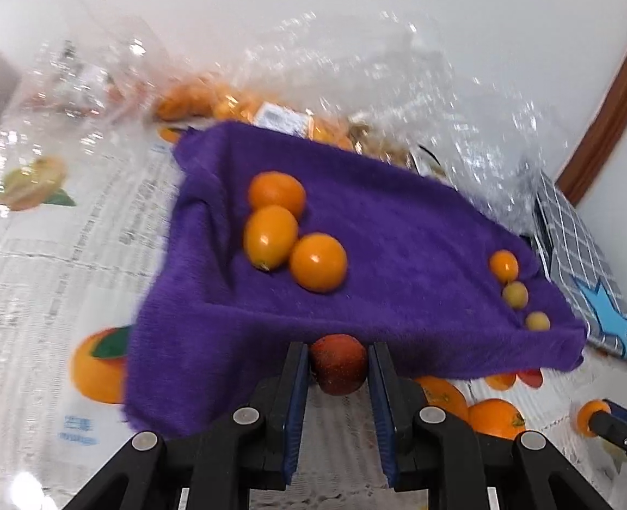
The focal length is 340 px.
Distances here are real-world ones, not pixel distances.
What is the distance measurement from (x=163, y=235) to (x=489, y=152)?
1.261 feet

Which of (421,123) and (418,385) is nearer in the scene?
(418,385)

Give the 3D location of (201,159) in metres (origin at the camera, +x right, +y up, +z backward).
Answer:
(-0.079, 0.066, -0.217)

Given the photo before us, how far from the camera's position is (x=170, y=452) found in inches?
2.63

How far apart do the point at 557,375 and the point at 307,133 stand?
0.354m

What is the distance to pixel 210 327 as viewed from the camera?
126 millimetres

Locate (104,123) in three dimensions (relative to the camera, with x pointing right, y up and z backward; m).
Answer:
(-0.176, 0.110, -0.224)

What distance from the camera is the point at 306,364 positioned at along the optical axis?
10.5cm

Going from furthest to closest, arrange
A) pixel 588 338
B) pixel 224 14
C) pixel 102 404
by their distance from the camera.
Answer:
pixel 224 14 → pixel 588 338 → pixel 102 404

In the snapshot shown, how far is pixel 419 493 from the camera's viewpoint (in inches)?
5.09

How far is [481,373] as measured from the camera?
0.647 ft

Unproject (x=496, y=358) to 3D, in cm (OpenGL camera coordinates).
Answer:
(12.3, -6.9, -19.4)

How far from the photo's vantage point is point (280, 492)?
11.4 centimetres

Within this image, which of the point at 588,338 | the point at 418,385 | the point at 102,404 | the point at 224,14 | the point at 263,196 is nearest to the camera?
the point at 418,385

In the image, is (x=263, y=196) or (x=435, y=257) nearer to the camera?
(x=263, y=196)

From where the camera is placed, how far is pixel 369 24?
312 millimetres

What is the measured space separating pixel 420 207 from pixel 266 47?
0.262m

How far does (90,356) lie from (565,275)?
50.6 centimetres

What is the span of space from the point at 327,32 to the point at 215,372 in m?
0.384

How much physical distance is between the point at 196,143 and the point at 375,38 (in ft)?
0.820

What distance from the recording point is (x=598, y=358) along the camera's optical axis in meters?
0.280

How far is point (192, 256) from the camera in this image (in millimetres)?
149

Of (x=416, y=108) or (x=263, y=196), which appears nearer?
(x=263, y=196)
